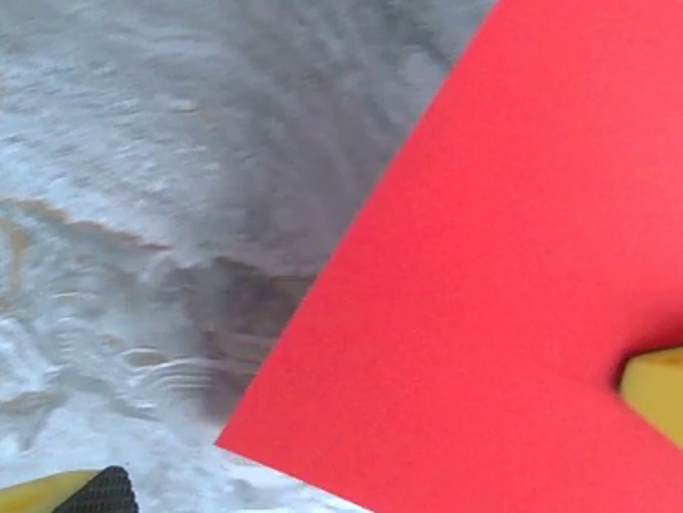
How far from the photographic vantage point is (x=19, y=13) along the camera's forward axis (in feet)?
0.700

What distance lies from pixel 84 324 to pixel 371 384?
8.7cm

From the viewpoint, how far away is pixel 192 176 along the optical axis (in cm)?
25.3

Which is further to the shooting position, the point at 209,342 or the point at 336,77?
the point at 336,77

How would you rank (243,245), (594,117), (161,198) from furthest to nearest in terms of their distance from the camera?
(243,245), (161,198), (594,117)

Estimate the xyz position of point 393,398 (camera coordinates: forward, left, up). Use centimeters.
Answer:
(22.0, -1.6, -4.3)

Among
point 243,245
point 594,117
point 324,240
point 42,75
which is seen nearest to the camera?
point 594,117

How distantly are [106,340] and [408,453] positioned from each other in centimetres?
9.9

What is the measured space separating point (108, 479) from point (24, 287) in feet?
0.446

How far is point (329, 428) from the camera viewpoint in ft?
0.730

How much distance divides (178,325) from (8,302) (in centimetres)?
5.4

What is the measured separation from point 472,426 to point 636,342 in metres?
0.059

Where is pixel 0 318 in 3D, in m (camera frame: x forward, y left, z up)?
(0.207, 0.092, -0.017)

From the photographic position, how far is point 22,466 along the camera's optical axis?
0.210m

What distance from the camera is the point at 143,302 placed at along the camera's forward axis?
23.8 centimetres

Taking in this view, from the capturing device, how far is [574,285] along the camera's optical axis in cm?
21.2

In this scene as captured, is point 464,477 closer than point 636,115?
No

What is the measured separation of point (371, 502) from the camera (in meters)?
0.232

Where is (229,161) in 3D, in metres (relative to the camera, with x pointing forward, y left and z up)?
(0.264, 0.040, 0.034)

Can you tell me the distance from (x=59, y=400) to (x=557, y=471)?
157mm

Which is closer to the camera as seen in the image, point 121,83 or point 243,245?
point 121,83

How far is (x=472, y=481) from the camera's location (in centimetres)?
23.2

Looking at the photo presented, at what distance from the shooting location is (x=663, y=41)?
0.185 metres
